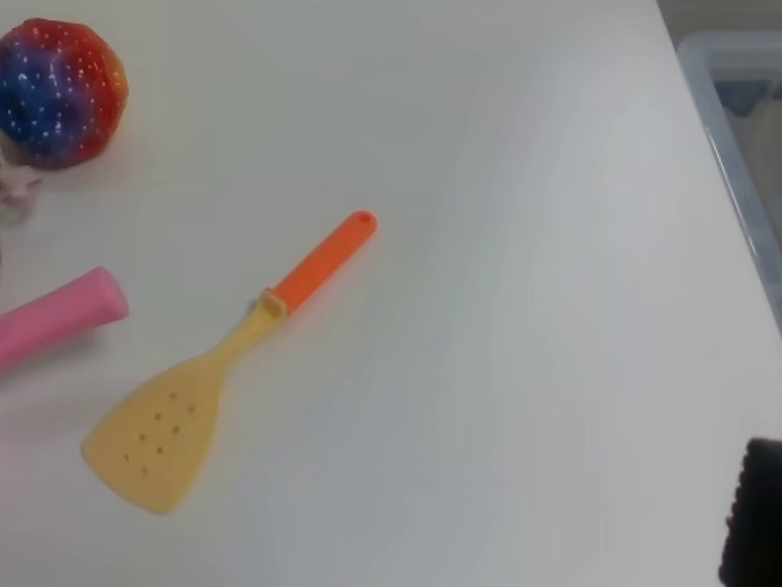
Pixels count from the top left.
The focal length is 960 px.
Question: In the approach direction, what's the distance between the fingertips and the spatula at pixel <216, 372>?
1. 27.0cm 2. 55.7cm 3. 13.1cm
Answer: 1.

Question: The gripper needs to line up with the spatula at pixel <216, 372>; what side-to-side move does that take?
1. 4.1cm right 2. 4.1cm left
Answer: 2.

